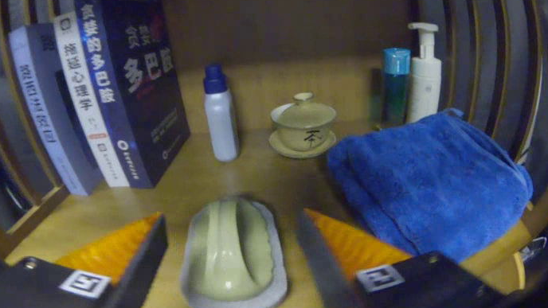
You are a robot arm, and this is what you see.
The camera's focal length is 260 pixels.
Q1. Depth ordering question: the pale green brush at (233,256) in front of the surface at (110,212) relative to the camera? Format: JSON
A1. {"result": true}

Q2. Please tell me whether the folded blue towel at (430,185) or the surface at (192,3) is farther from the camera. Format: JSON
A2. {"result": "surface at (192,3)"}

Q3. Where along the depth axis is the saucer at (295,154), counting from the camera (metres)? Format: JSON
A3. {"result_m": 0.331}

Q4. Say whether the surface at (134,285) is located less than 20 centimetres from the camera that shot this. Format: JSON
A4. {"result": true}

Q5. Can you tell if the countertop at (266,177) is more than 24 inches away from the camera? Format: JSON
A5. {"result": false}

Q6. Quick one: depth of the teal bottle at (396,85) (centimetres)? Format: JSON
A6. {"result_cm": 32.1}

